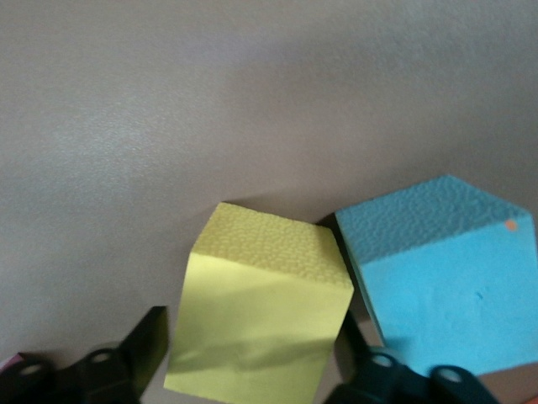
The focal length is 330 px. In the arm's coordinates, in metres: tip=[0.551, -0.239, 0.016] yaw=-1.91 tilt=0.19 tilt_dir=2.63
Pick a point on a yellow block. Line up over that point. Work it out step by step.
Yellow block: pixel (256, 320)
Spot straight below the gripper: (251, 328)
Error right in the image ≈ 0.007 m
Error up in the image ≈ 0.032 m
Image right, in the arm's axes = (cos(yaw), sin(yaw)) = (cos(-1.91), sin(-1.91)) = (-0.333, -0.943)
Image up, in the arm's axes = (-sin(yaw), cos(yaw)) = (0.943, -0.333)
Move = error right × image right + error up × image up = 0.007 × (-0.333, -0.943) + 0.032 × (0.943, -0.333) = (0.028, -0.017) m
New position = tip + move = (0.551, -0.239) + (0.028, -0.017) = (0.579, -0.256) m
Length of the move = √(0.028² + (-0.017)²) = 0.033 m
Already lined up (within 0.02 m)? 0.033 ≥ 0.02, so no
